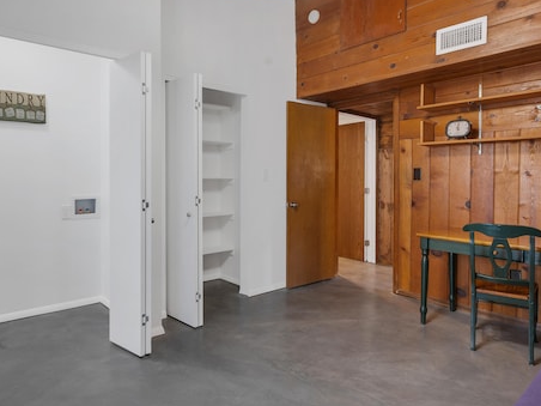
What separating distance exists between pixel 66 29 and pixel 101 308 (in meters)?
2.46

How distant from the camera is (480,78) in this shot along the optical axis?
356cm

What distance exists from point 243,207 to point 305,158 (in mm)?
959

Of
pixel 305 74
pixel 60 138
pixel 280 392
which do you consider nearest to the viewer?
pixel 280 392

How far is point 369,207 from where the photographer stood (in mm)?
5742

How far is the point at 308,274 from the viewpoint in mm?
4590

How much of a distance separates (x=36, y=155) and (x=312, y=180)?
9.42 ft

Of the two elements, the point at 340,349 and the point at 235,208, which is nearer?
the point at 340,349

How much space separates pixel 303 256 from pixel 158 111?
2.37 metres

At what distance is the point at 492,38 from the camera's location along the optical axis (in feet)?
9.84

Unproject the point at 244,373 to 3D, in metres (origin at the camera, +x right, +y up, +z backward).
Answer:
(-0.17, -1.08, -2.53)

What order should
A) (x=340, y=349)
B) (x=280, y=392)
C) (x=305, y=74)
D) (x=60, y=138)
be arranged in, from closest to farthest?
(x=280, y=392)
(x=340, y=349)
(x=60, y=138)
(x=305, y=74)

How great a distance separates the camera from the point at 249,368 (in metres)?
2.59

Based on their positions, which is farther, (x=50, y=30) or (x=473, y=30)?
(x=473, y=30)

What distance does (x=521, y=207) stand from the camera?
3.46 meters

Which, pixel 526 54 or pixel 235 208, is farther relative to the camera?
pixel 235 208

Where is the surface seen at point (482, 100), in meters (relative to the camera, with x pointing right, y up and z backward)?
(1.76, 0.86, -3.34)

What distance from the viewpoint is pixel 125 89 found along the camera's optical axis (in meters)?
2.68

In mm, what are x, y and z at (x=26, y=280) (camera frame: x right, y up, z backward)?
(-2165, -690, -3357)

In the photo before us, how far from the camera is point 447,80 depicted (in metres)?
3.75

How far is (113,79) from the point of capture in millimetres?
2815

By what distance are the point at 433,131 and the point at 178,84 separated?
251 cm

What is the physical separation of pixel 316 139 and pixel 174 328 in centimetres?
262
